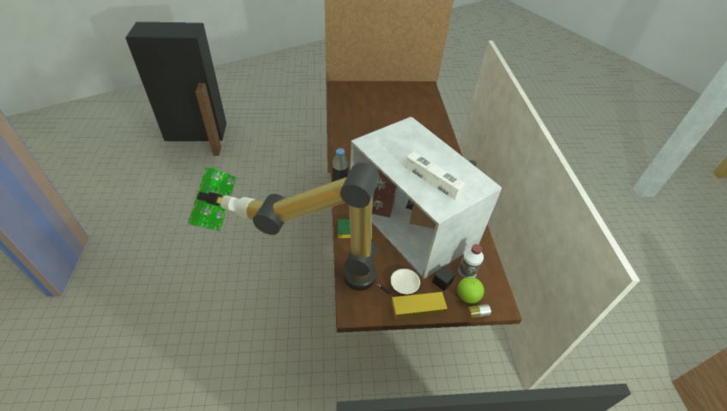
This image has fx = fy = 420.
> So how far is the point at column 459, row 167 from the cube at column 443, row 278? Roughly is fine.
roughly 0.3 m
> So how far is the block at column 418, row 306 from the box at column 207, row 211? Roughly is fine.
roughly 0.7 m
> So how far is the point at column 348, row 283 from the bottle at column 339, row 165? Roughly is fine.
roughly 0.4 m
> So how far is the point at column 322, row 248 from the point at column 340, row 166? Roughly is fine.
roughly 0.8 m
> So how far is the point at column 330, row 288 from the point at column 375, row 145? Roughly is fine.
roughly 0.9 m
> Under 0.75 m from the camera, the block at column 418, row 306? Yes or no?
no
> Depth to the bottle at column 339, row 165, please. Roughly is fine.
roughly 1.5 m
> Work out how far the cube at column 443, row 278 is from the camera's viewpoint. Roughly is fine.
roughly 1.3 m
